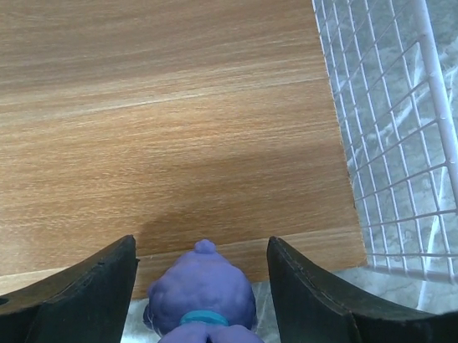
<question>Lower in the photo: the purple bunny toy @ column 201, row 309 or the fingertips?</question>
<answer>the purple bunny toy @ column 201, row 309</answer>
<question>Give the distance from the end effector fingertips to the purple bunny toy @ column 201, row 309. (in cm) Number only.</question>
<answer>3.9</answer>
